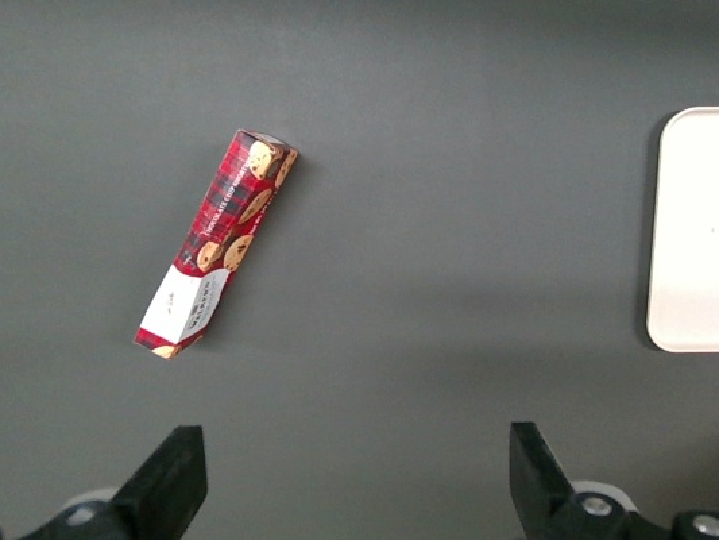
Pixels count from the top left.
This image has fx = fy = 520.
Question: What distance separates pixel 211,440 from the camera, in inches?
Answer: That's 24.4 in.

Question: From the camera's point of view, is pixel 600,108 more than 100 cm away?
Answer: nope

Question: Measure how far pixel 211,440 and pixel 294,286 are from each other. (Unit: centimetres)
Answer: About 21.9 cm.

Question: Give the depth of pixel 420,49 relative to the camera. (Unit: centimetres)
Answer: Somewhere near 49.7 cm.

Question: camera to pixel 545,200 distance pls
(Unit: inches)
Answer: Estimated at 20.5 in.

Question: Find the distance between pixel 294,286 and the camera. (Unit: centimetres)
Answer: That's 55.2 cm.

